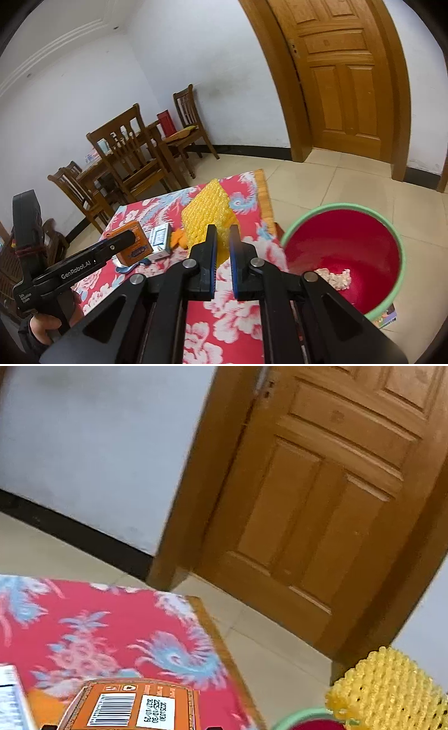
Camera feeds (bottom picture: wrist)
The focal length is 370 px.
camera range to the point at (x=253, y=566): 164.9 cm
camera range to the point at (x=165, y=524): 145.9 cm
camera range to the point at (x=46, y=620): 32.6 cm
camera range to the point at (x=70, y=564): 146.3 cm
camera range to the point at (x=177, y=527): 142.8 cm
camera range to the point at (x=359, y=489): 142.1 cm
